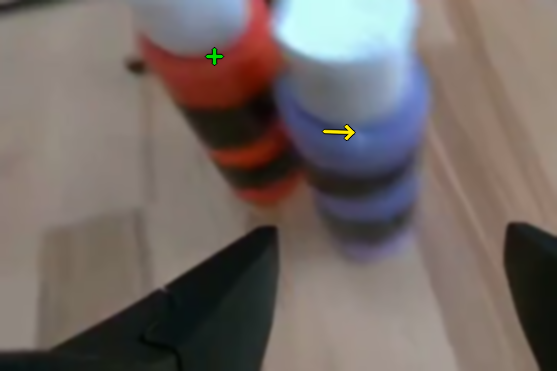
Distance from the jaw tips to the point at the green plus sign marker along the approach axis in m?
0.023m
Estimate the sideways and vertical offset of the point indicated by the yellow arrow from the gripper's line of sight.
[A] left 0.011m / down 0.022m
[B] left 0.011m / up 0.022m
B
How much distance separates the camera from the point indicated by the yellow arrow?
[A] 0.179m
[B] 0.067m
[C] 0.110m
C
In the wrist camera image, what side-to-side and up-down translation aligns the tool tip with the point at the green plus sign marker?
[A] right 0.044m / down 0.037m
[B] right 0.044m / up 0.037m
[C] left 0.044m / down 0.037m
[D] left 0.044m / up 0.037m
D
